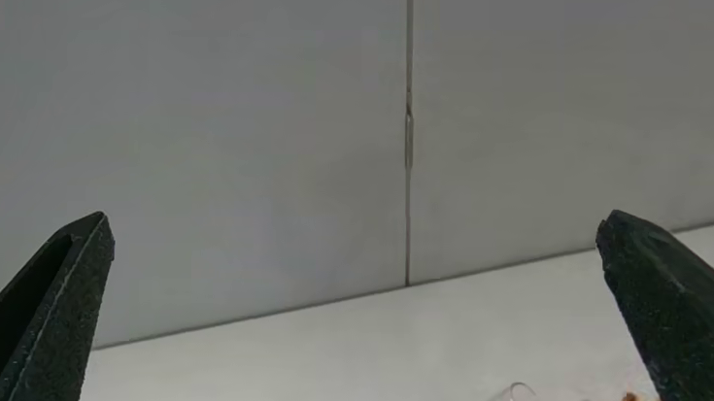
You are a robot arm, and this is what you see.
- How far back from the lens is the spot at pixel (330, 32)? Report lengths in inches. Format: JSON
- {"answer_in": 14.7}
- Estimate how far from the lens the spot at pixel (562, 112) is. Report lengths in inches. Format: JSON
- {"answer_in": 18.1}
- Give the depth of the spot at pixel (701, 13) relative to the camera. Report lengths in inches. Format: JSON
- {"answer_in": 16.7}
- Find which of the spot at pixel (215, 376) and the spot at pixel (219, 34) lies farther from the camera. Format: JSON
- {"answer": "spot at pixel (215, 376)"}
- Can you tell how far the spot at pixel (154, 128) is from the camera? Report lengths in inches. Format: JSON
- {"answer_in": 15.4}
- how far away is the spot at pixel (293, 117) from the camera in this shot
Report lengths in inches. Format: JSON
- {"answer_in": 16.2}
